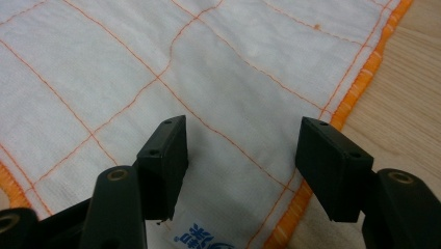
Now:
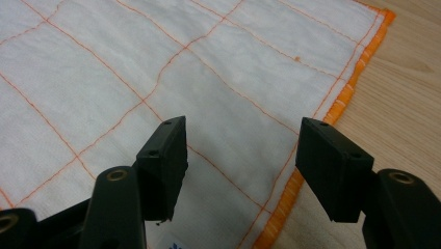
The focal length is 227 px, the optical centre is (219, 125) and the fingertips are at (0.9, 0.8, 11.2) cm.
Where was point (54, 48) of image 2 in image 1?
[64, 22]
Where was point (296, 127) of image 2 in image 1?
[319, 101]
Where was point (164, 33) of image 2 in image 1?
[173, 2]
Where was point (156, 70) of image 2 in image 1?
[168, 43]
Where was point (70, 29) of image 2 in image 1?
[78, 2]
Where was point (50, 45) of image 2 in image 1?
[59, 19]
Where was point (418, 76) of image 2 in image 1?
out of view
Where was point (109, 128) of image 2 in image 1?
[124, 106]
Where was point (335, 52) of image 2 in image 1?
[359, 17]
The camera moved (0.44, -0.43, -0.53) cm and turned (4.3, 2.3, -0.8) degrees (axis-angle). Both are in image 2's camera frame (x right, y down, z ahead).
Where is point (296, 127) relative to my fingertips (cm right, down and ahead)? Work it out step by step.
Match in image 1: (319, 101)
Lens distortion: small
Corrected for the turn = (319, 101) rotated by (-4.3, -2.3, 0.8) degrees = (308, 120)
Disparity in x = 308 - 296 = 12 px
Pixels from centre = 308 - 219 = 89 px
Depth = (focal length * move right - pixels from centre * move ahead) / disparity = (227 * 0.44 - 89 * (-0.53)) / 12 = (99.88 - (-47.17)) / 12 = 147.05 / 12 = 12.3 cm
Right of the camera = (x - centre x) * depth / focal length = (296 - 219) * 12.3 / 227 = 4.2 cm
Down from the camera = (y - centre y) * depth / focal length = (127 - 125) * 12.3 / 227 = 0.1 cm
Offset = (right, down, depth) - fingertips = (4.2, 0.1, 12.3) - (0.9, 0.8, 11.2) = (3.3, -0.7, 1.1) cm
Between the fingers? maybe
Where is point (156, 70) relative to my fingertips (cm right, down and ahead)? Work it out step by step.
Match in image 1: (168, 43)
Lens distortion: small
Corrected for the turn = (168, 43) rotated by (-4.3, -2.3, 0.8) degrees = (161, 60)
Disparity in y = 60 - 70 = -10 px
Pixels from centre = 60 - 125 = -65 px
Depth = (focal length * move down - pixels from centre * move ahead) / disparity = (227 * (-0.43) - (-65) * (-0.53)) / (-10) = (-97.61 - 34.45) / (-10) = -132.06 / (-10) = 13.2 cm
Right of the camera = (x - centre x) * depth / focal length = (156 - 219) * 13.2 / 227 = -3.7 cm
Down from the camera = (y - centre y) * depth / focal length = (70 - 125) * 13.2 / 227 = -3.2 cm
Offset = (right, down, depth) - fingertips = (-3.7, -3.2, 13.2) - (0.9, 0.8, 11.2) = (-4.6, -4.0, 2.0) cm
Between the fingers? no
